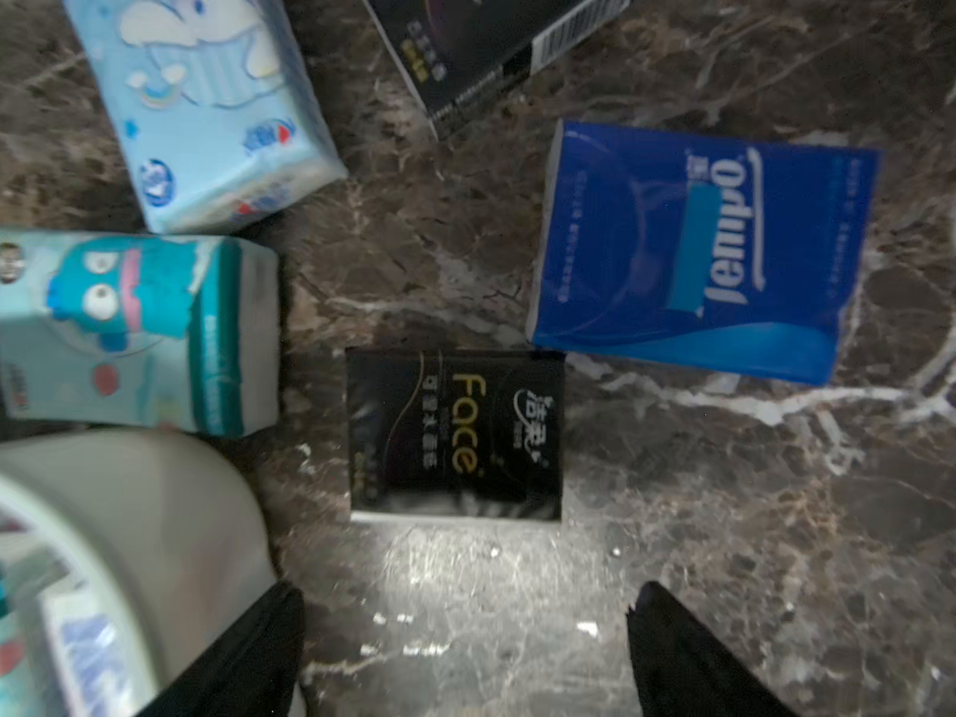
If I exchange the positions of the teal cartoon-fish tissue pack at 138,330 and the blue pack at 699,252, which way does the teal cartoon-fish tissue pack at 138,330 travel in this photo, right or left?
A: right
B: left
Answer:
A: right
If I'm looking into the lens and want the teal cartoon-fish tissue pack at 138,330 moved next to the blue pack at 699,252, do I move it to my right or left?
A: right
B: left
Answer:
B: left
